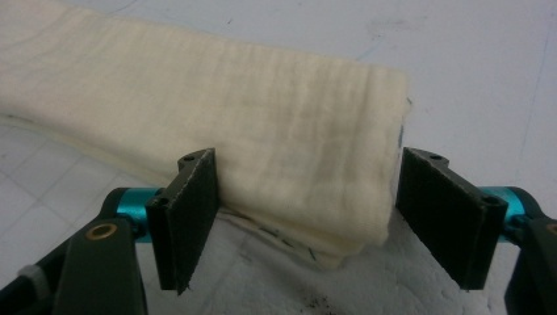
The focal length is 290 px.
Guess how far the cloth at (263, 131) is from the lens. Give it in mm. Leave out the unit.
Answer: 96
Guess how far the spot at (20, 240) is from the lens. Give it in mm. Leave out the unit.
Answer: 103
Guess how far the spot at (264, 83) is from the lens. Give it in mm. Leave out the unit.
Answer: 105
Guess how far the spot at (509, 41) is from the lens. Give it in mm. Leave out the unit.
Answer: 139
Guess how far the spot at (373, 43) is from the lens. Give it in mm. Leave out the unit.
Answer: 142
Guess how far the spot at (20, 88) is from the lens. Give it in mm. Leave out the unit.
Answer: 129
